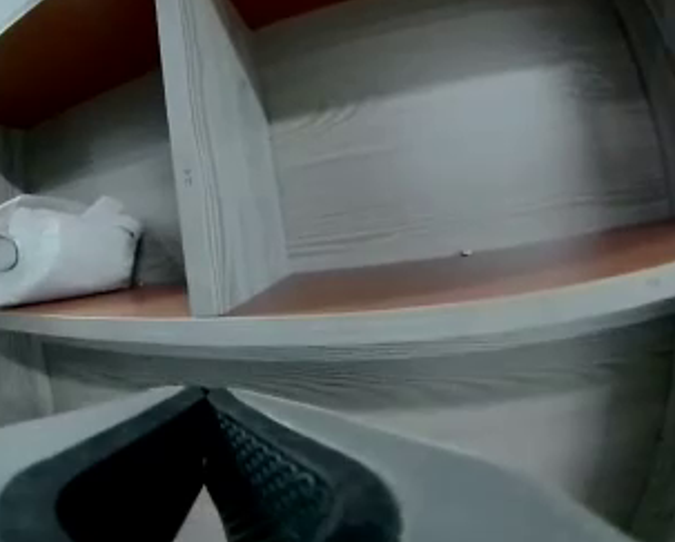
direct distance the pack near 54,244–pixel 179,360 (cm) ... 15
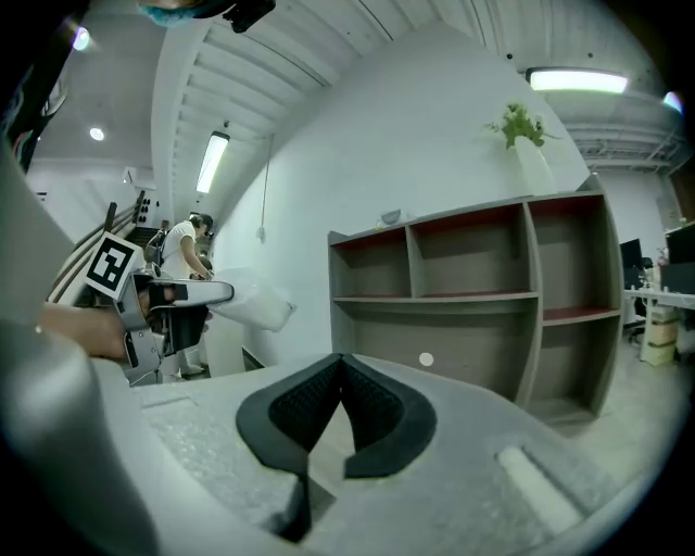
direct distance the pack near 258,311–the shelf near 479,289 (cm) ... 56
